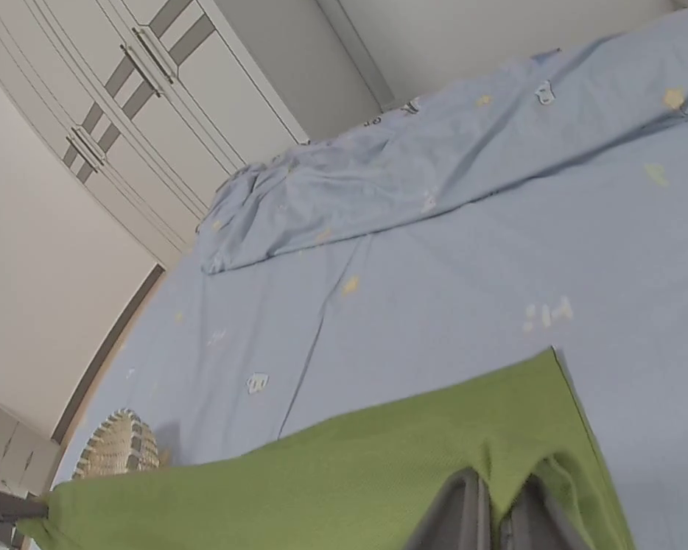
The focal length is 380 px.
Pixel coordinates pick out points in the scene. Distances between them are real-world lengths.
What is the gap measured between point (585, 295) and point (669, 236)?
10.9 centimetres

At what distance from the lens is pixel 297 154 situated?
1.118 m

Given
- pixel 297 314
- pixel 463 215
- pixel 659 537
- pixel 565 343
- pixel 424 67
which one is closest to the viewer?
pixel 659 537

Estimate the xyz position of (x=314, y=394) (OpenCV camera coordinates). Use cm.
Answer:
(-4.0, 14.1, 46.1)

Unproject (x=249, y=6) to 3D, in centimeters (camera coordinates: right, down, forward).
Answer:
(-36.4, -84.4, 113.5)

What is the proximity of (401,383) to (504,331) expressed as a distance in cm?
12.0

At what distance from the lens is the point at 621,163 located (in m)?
0.379

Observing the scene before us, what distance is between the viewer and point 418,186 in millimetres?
586

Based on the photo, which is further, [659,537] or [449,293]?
[449,293]

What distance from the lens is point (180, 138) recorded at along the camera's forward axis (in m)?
1.532

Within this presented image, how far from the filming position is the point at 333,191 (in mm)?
746

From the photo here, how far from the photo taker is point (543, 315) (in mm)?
323

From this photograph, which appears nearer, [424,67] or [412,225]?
[412,225]

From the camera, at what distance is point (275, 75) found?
3.955ft

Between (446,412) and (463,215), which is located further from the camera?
(463,215)

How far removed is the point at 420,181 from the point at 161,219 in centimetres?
183.4

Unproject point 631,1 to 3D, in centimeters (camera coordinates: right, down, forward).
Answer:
(87.4, -96.3, 85.7)

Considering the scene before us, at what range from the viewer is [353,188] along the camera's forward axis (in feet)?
2.311

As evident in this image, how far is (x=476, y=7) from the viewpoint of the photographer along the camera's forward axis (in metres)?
1.159

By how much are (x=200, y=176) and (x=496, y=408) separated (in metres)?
1.655

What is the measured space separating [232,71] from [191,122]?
331 mm

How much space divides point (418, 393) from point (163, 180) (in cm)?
177.8

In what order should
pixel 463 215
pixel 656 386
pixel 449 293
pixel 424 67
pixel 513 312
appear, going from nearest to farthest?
pixel 656 386
pixel 513 312
pixel 449 293
pixel 463 215
pixel 424 67
